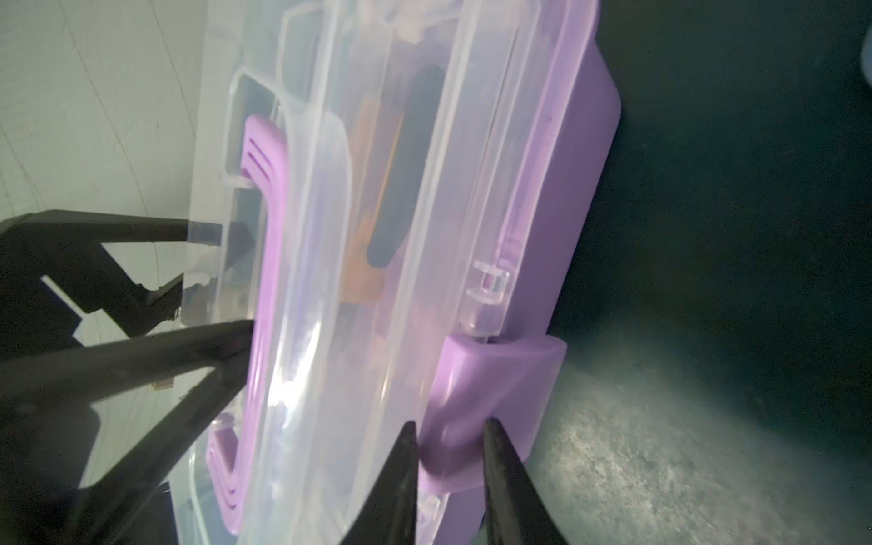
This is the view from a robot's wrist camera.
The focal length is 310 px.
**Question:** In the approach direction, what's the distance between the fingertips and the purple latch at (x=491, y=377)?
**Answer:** 0.4 inches.

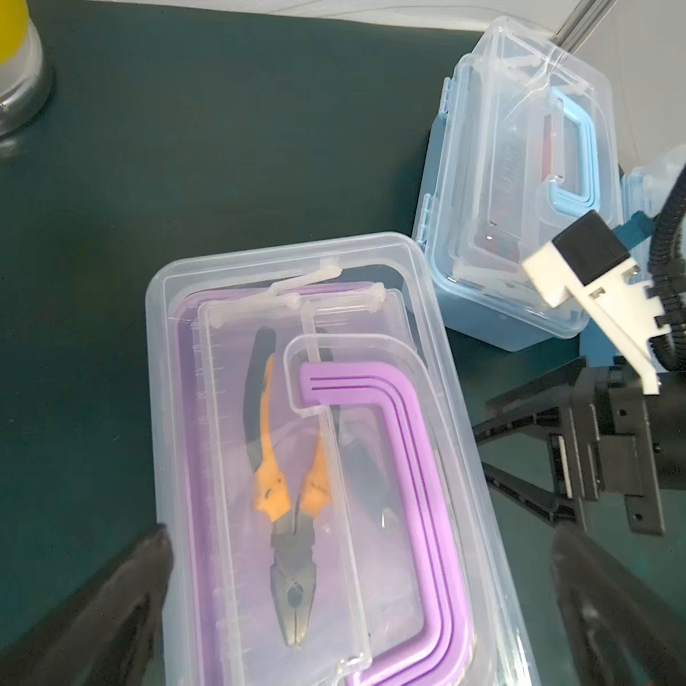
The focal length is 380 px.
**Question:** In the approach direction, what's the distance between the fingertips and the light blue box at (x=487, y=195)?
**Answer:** 9.5 inches.

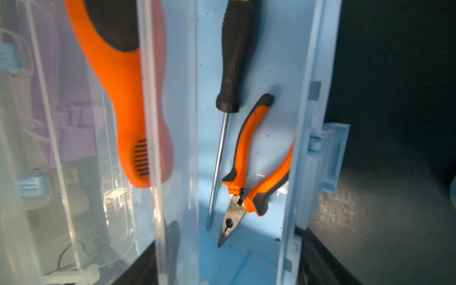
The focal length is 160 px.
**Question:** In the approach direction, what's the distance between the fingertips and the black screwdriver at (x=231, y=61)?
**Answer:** 3.5 inches.

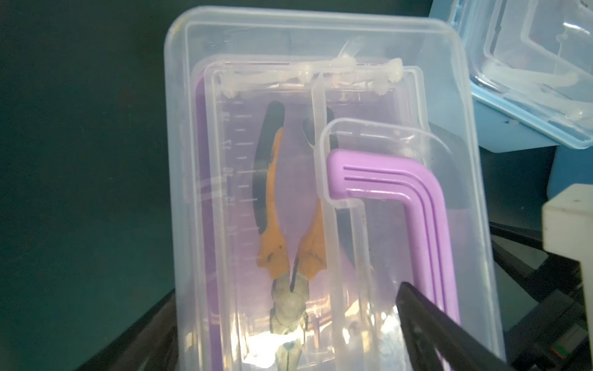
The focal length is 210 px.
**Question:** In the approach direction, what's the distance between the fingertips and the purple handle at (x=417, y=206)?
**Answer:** 0.2 inches.

